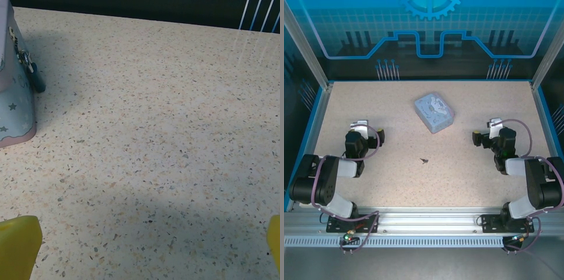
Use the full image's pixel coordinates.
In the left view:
move needed by the fingertips to reach the padlock at (37, 80), gripper frame
Reply in plain English.
Go 13 cm to the left, 2 cm up and 20 cm forward.
